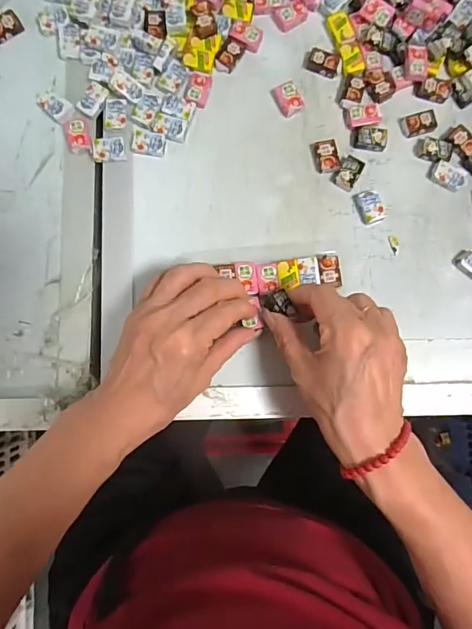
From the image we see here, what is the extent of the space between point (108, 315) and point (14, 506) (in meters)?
0.15

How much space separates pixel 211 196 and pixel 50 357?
0.18m

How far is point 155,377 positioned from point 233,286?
91 millimetres

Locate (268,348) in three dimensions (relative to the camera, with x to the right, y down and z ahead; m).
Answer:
(0.026, 0.027, 0.341)

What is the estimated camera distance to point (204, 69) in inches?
14.15

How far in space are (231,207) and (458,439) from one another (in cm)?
92.8

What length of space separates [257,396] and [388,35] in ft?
1.04

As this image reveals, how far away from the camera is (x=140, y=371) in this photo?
269mm

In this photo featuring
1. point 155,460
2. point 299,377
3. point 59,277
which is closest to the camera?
point 299,377

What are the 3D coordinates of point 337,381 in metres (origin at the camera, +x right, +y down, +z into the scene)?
(0.061, 0.041, 0.261)

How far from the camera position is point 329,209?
0.36m

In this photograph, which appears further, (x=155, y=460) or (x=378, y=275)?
(x=155, y=460)

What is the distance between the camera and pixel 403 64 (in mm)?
367

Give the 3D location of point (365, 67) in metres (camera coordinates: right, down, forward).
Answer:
(0.110, -0.209, 0.365)

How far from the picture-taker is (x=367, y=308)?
0.993 feet

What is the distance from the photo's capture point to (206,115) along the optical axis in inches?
14.18

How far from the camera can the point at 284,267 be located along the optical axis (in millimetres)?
342

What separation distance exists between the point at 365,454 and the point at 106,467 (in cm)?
15.9

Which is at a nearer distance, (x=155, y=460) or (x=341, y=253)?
(x=341, y=253)

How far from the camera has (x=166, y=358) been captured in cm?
26.7

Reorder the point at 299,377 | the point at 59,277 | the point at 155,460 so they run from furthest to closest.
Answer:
the point at 155,460 → the point at 59,277 → the point at 299,377

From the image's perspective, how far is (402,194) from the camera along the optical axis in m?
0.36
